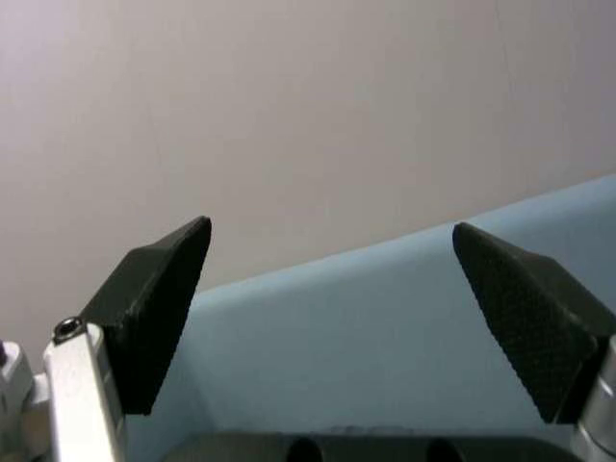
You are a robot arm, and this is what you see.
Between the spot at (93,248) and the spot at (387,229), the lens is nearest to the spot at (387,229).
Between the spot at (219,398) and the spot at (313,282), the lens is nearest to the spot at (313,282).
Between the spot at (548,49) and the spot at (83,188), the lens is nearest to the spot at (548,49).
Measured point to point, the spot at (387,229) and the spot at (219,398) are 70.3cm apart.
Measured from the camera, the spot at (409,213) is 89.4cm away.
